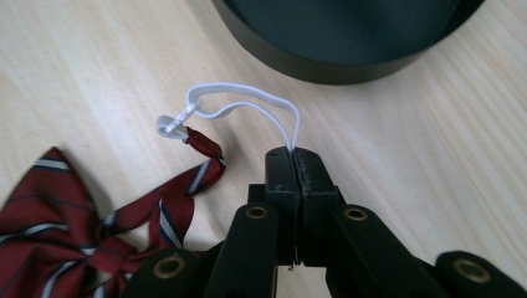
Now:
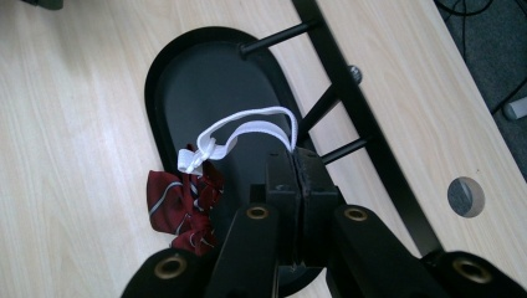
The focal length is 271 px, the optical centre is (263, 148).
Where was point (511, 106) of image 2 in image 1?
out of view
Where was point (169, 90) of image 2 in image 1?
out of view
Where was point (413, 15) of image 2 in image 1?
out of view
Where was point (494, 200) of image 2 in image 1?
out of view
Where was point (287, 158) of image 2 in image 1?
on the gripper
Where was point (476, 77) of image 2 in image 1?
out of view
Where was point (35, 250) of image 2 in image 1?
out of view
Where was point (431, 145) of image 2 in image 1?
out of view
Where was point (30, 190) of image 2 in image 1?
out of view
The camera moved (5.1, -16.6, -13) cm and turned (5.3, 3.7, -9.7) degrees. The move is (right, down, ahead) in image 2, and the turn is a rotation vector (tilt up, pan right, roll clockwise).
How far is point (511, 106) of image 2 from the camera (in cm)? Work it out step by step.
Same point in image 1: out of view, so can't triangulate
Estimated depth ≈ 108.9 cm
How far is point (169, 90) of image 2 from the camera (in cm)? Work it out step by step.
Same point in image 1: out of view, so can't triangulate
Estimated depth ≈ 32.0 cm
